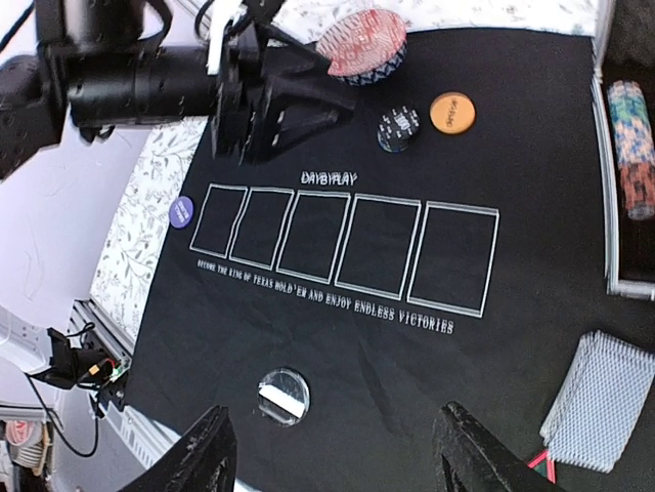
To point the jaws dead-on at the patterned bowl @ column 364, row 45, how much should they move horizontally and vertically in the gripper's frame? No need to be exact.
Answer:
5 centimetres right, 15 centimetres up
Give the depth of the patterned bowl @ column 364, row 45 relative to the camera. No need to be exact.
Answer:
about 41 centimetres
